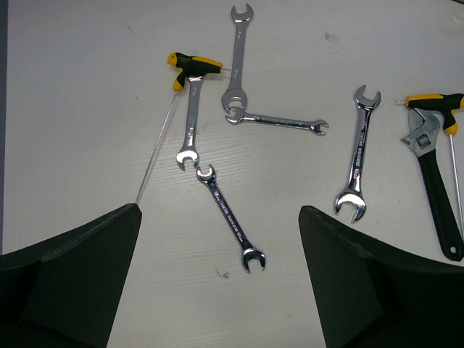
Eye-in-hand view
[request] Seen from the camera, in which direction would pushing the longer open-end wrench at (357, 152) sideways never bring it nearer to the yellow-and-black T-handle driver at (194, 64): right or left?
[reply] right
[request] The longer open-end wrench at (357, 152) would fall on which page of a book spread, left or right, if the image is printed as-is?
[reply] right
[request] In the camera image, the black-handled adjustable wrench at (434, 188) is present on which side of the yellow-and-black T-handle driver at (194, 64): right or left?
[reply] right
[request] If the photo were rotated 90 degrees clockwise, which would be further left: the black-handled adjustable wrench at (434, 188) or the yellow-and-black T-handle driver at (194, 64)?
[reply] the black-handled adjustable wrench
